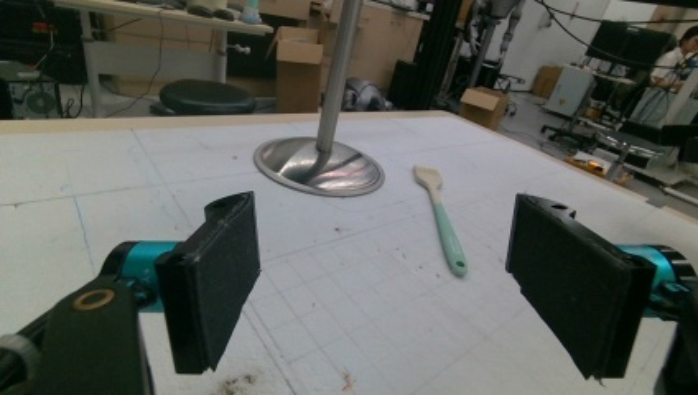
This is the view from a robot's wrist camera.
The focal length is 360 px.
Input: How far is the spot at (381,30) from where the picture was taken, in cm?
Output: 281.7 centimeters
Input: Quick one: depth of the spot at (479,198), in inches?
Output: 16.3 inches
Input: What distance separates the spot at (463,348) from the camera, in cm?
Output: 21.5 centimeters
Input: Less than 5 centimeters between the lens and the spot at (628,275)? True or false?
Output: False
